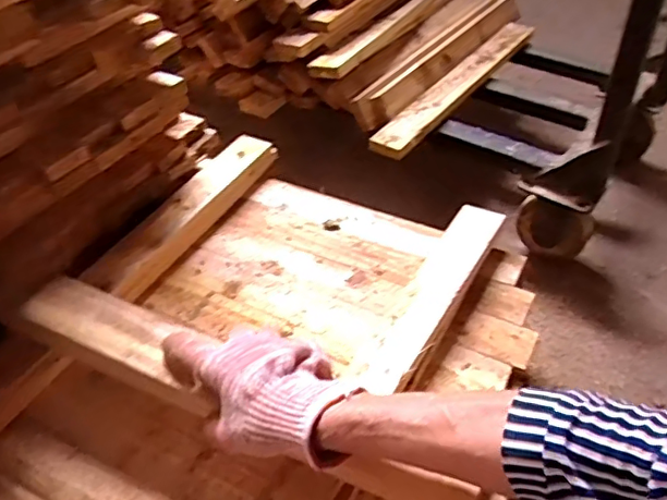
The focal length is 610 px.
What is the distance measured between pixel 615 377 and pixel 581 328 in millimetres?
91

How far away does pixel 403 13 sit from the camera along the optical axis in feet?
3.567

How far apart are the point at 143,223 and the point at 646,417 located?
0.599m

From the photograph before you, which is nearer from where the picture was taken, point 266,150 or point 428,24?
point 266,150

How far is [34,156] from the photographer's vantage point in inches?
25.48

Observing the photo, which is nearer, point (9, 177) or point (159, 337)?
point (159, 337)

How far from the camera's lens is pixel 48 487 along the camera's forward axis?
55.7cm

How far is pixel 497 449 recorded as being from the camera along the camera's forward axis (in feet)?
1.125

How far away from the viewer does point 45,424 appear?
1.976ft

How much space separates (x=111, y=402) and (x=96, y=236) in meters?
0.210

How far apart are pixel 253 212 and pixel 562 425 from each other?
55.7 centimetres

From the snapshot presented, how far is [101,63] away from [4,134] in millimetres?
137

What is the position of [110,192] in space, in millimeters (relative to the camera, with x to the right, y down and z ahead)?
(-267, -70, 745)

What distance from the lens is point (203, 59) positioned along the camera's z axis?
1059mm

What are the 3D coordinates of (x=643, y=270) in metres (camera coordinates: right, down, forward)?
(0.494, 0.033, 0.940)

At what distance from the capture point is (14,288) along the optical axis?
23.53 inches

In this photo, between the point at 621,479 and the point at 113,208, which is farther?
the point at 113,208

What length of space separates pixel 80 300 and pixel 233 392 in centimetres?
22.9

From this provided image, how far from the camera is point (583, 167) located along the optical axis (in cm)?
83.2

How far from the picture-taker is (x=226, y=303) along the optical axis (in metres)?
0.698

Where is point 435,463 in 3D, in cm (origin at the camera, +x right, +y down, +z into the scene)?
(6.3, 13.2, 37.3)

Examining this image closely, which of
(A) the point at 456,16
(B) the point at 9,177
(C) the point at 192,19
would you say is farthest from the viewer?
(A) the point at 456,16

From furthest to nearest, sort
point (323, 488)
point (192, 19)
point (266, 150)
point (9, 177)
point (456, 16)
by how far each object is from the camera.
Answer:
point (456, 16) → point (192, 19) → point (266, 150) → point (9, 177) → point (323, 488)
